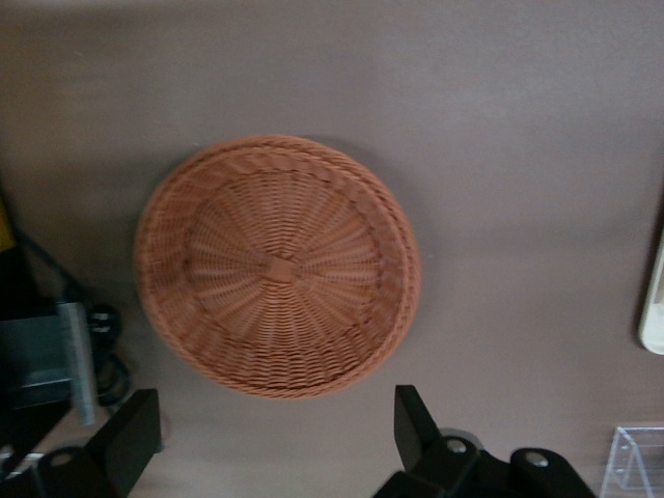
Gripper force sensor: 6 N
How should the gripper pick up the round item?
Grip it gently by its raised rim so the weave isn't crushed.
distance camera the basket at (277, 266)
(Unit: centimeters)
45.5 cm
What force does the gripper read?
6 N
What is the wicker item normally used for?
Holding bread, fruit or small items
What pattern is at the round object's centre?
Woven strands radiate outward from a small square patch in the middle.
